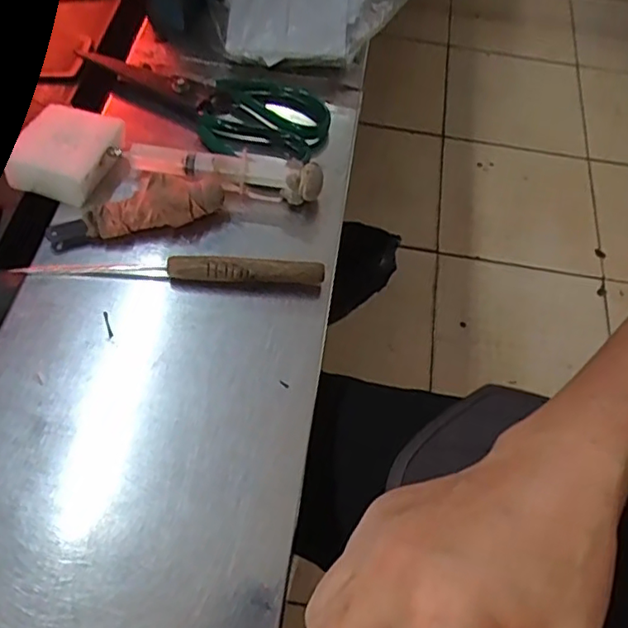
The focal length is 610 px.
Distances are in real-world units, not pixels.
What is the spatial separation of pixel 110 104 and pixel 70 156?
0.10m

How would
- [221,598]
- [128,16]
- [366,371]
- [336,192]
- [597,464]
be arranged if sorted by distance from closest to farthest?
[597,464] → [221,598] → [336,192] → [128,16] → [366,371]

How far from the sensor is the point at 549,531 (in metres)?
0.20

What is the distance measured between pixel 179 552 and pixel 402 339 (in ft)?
3.55

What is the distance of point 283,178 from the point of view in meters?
0.43

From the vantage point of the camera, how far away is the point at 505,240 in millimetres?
1523

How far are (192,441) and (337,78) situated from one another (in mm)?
347

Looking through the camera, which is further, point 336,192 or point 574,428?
point 336,192

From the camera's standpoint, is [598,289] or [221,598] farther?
[598,289]

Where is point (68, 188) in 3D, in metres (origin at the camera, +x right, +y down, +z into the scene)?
(-0.169, -0.086, 0.417)

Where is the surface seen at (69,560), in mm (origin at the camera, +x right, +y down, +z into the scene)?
(-124, 125, 308)

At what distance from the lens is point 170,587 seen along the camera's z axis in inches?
12.01

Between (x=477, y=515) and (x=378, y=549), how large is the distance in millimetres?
37

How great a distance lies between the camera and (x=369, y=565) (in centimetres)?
21.4

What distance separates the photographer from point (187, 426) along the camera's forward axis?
348mm

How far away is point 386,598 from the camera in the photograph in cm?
20.6

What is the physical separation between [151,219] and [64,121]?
100mm

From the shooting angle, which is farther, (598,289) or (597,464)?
(598,289)

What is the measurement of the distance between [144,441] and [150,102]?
290 mm

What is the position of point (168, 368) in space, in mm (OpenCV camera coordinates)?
(-87, 33, 364)

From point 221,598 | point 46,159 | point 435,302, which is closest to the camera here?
point 221,598

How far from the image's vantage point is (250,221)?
0.44 meters

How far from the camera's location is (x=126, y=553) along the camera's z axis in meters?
0.31
